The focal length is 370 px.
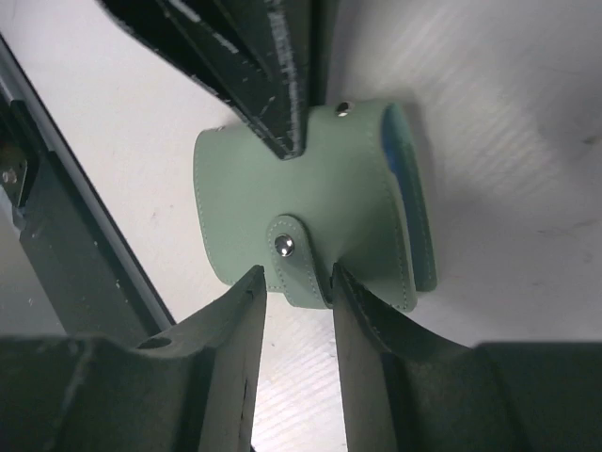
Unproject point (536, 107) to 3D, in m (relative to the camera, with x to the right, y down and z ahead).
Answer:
(0.070, -0.035, 0.109)

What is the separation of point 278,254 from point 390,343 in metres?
0.092

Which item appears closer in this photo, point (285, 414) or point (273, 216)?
point (273, 216)

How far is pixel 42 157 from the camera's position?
0.314 meters

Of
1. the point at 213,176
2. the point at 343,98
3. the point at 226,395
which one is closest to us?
the point at 226,395

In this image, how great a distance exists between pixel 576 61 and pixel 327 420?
0.193 meters

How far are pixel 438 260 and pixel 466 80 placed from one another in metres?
0.061

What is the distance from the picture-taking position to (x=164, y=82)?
0.689 ft

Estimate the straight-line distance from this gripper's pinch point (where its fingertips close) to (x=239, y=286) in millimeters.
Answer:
38

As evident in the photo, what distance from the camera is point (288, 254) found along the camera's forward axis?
0.512 ft

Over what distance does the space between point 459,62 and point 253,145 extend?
0.082m

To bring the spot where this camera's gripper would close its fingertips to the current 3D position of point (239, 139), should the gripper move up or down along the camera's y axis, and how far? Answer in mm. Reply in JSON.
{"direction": "up", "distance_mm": 54}

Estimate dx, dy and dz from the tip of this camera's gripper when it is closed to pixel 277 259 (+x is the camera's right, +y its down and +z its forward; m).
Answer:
(-0.010, -0.002, 0.012)

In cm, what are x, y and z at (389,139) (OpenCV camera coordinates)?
(3.1, -3.0, 13.0)

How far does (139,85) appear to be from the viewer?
0.727ft

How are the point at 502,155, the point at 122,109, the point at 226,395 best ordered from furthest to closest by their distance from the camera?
the point at 122,109 → the point at 502,155 → the point at 226,395

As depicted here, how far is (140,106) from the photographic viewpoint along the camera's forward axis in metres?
0.226

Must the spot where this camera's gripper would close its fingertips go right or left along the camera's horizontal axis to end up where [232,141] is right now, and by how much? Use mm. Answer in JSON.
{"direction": "left", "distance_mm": 29}

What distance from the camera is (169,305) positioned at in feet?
0.834

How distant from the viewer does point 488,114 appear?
4.61 inches

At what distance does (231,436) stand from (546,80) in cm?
12.8

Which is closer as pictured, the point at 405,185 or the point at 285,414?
the point at 405,185

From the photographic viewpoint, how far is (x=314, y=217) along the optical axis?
146mm

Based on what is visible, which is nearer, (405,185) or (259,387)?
(405,185)

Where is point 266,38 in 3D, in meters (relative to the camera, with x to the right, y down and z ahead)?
(-0.011, -0.057, 0.112)

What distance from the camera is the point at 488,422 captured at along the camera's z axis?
0.035m

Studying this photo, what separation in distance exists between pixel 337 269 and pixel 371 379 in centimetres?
6.6
